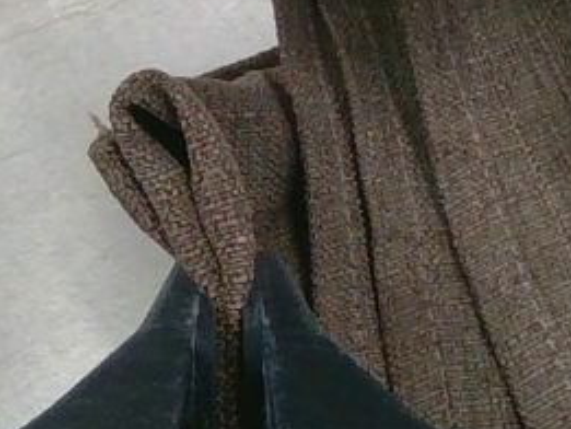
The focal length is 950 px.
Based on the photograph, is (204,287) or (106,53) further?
(106,53)

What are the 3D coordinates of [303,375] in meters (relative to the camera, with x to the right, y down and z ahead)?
(0.002, 0.016, 0.095)

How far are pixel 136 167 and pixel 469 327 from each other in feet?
0.203

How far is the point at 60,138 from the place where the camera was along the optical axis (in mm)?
202

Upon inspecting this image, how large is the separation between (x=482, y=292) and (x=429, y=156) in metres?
0.025

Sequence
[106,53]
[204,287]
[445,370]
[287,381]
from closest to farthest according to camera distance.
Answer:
[287,381]
[204,287]
[445,370]
[106,53]

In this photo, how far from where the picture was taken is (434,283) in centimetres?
15.6

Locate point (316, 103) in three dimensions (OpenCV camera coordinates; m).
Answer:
(0.005, -0.019, 0.165)

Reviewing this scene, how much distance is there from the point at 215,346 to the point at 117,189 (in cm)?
3.1

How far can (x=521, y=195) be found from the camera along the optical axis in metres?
0.159

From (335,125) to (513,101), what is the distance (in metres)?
0.031

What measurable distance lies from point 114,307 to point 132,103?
0.065m

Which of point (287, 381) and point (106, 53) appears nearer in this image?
point (287, 381)

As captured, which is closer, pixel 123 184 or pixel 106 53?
pixel 123 184

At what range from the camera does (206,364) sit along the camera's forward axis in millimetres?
99

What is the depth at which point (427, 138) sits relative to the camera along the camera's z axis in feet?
0.539

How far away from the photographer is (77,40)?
212 mm

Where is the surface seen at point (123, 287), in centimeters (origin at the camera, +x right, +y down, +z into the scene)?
(-3.1, 1.4, 18.2)

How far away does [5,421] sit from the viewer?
17.8 centimetres

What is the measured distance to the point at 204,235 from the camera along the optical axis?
121mm

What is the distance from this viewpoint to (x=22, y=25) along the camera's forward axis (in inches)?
8.60

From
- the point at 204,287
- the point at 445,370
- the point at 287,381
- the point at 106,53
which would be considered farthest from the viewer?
the point at 106,53

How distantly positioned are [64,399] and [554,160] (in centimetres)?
10.0
